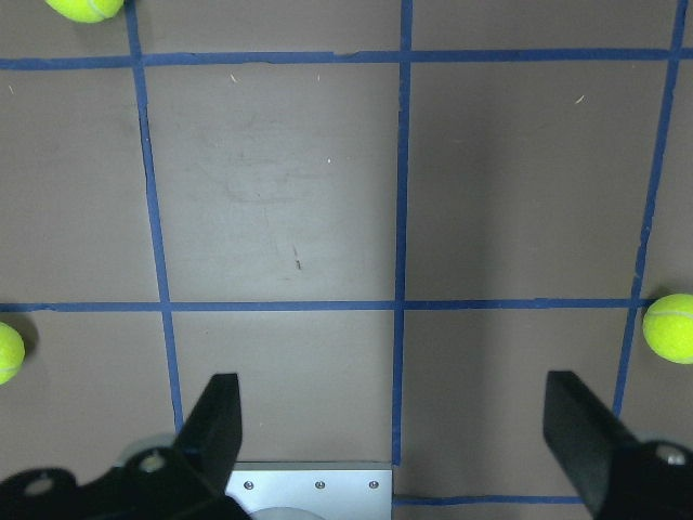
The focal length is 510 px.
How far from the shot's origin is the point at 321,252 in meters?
0.50

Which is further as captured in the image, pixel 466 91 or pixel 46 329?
pixel 46 329

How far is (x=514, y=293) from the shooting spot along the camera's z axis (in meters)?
0.52

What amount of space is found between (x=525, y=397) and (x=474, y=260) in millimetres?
168

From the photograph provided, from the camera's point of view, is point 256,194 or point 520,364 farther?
point 520,364

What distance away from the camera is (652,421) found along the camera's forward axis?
559mm

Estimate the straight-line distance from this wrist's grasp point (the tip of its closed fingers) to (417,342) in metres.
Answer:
0.38

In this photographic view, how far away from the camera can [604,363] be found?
0.54 meters

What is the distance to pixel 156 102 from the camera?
1.510 ft

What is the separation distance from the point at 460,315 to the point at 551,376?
0.39m

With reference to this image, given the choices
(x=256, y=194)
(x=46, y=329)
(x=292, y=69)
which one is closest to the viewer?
(x=292, y=69)

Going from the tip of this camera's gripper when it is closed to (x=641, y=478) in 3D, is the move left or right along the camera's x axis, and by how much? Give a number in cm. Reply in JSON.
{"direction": "right", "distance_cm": 4.2}

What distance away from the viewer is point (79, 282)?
510mm

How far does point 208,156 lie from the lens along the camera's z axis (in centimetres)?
47.5

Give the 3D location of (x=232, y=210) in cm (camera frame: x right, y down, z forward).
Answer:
(-11.9, -4.6, 48.9)

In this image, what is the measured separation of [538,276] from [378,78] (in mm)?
249

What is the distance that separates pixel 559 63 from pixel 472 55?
0.08 meters

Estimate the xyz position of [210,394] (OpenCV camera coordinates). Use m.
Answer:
(-0.037, 0.035, 0.128)

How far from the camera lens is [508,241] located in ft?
1.64

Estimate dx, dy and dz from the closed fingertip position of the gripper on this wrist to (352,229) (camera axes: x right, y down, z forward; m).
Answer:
(-0.014, -0.067, 0.336)

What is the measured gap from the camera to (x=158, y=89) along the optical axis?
457mm

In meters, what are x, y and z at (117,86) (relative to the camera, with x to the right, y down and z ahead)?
(-0.215, -0.155, 0.456)

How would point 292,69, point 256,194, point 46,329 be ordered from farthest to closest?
point 46,329 → point 256,194 → point 292,69

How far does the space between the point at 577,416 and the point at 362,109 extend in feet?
1.26

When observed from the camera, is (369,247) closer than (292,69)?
No

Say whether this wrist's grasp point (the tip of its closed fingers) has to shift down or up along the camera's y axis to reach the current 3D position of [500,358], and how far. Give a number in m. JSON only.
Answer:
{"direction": "down", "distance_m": 0.067}

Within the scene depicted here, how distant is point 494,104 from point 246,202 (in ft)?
0.81
